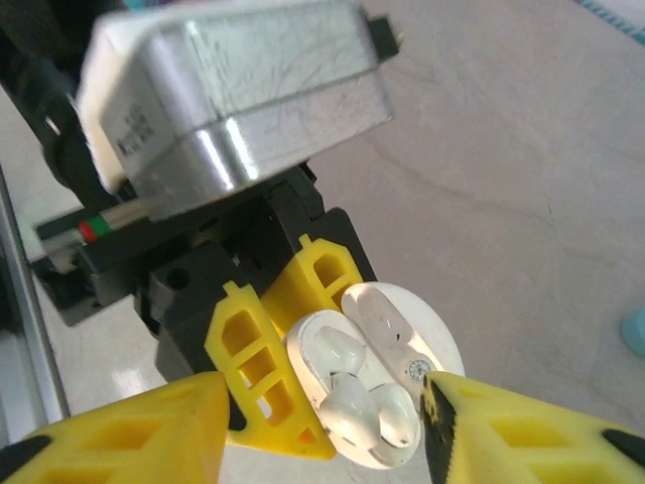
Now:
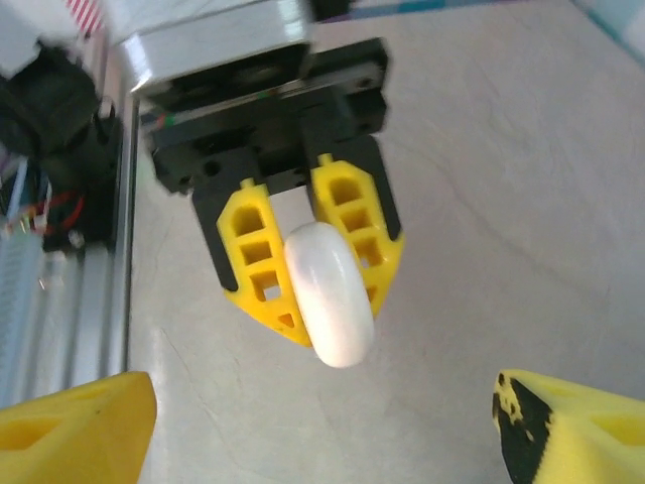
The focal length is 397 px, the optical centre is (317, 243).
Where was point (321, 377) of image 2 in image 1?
hidden
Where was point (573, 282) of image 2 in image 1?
[517, 211]
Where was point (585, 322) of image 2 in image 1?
[537, 247]
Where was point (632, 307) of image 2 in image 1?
[575, 218]
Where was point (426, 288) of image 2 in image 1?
[377, 263]
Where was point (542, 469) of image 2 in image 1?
on the gripper
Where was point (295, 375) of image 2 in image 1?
hidden
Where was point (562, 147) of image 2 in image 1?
[469, 72]
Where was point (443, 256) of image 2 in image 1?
[385, 223]
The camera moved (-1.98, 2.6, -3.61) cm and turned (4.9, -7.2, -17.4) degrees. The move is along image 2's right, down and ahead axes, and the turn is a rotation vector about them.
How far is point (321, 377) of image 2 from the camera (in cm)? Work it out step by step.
Same point in image 1: hidden, so can't triangulate
Estimated depth ≈ 33.5 cm
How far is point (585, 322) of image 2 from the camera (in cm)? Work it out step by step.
Same point in image 1: (537, 247)
Lens distortion: small
Without the rotation = (537, 247) rotated by (-4.9, 7.2, 17.4) degrees = (592, 362)
Parallax in y = 362 - 322 = 40 px
Pixels from centre = 362 - 243 = 119 px
Depth = (focal length · move down - pixels from centre · move ahead) / parallax = (397 · 2.6 - 119 · (-3.61)) / 40 = (1032.2 - (-429.59)) / 40 = 1461.79 / 40 = 36.5 cm
